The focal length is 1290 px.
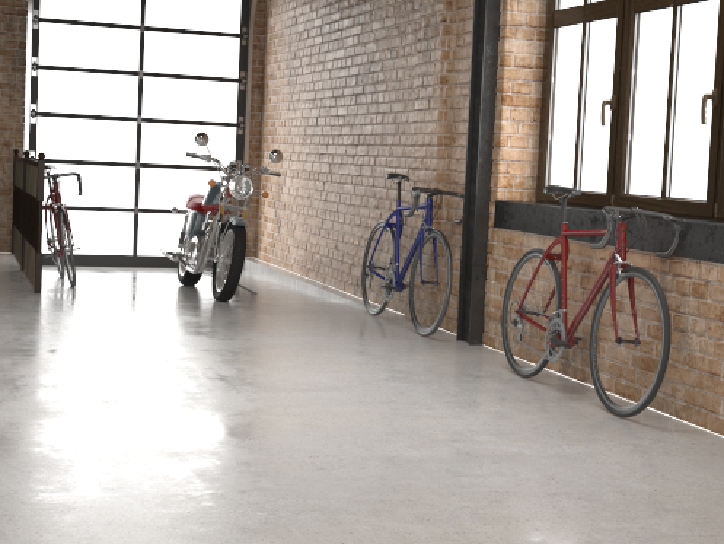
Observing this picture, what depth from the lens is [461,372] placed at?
6997mm

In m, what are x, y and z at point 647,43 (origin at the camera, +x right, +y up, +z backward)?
(1.51, 1.21, -6.75)

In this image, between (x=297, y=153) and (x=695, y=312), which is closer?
(x=695, y=312)

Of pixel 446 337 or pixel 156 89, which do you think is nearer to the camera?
pixel 446 337

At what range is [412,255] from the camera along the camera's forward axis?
28.6ft

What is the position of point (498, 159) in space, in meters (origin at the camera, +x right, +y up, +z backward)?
(0.84, 0.69, -7.90)

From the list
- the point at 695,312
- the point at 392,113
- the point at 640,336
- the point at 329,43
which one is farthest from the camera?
the point at 329,43

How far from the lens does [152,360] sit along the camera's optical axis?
22.8 feet

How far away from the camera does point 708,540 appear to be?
3.98 metres

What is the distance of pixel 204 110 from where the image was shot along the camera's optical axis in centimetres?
1379

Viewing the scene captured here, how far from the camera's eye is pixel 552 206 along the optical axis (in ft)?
23.7

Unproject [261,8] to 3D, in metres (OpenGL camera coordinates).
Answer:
(-1.07, 2.83, -13.85)

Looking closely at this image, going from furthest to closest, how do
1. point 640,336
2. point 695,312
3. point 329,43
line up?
1. point 329,43
2. point 640,336
3. point 695,312

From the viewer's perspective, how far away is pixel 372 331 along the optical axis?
8.50 m

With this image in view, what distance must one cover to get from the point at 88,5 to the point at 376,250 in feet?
16.5

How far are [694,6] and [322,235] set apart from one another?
225 inches

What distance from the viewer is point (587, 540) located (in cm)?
393

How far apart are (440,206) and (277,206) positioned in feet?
15.1

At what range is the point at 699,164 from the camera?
626 cm

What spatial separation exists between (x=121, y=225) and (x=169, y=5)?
2.36 metres

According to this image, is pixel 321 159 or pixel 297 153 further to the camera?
pixel 297 153

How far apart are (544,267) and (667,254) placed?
1.36m

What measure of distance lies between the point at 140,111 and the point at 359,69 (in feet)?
12.3
